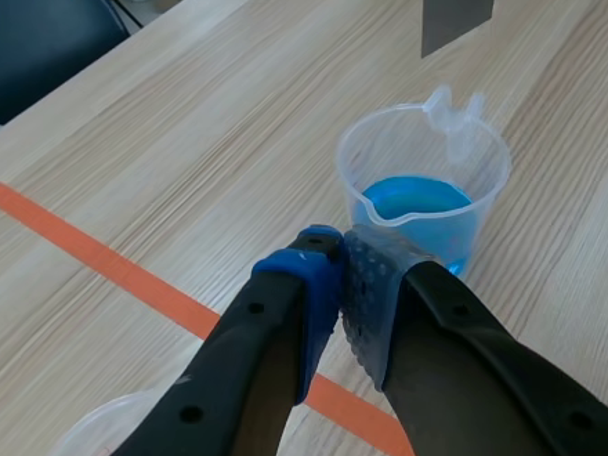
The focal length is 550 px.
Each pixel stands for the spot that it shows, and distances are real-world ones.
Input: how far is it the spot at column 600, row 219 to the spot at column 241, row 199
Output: 255 mm
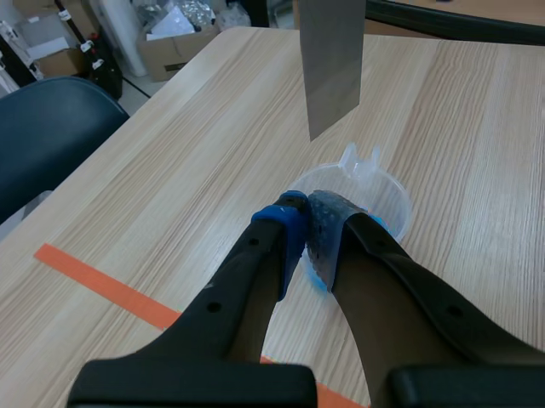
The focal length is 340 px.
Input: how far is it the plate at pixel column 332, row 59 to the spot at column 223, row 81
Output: 433 mm
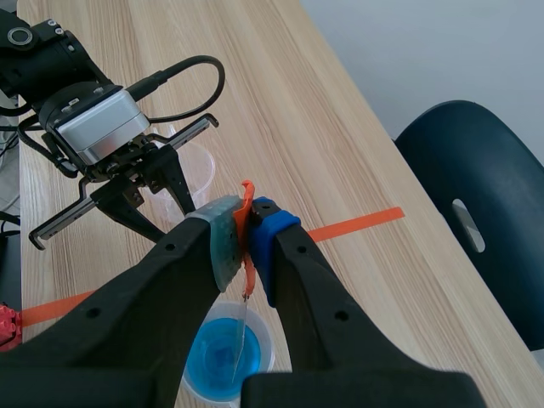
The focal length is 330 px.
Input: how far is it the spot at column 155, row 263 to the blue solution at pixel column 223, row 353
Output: 333 mm
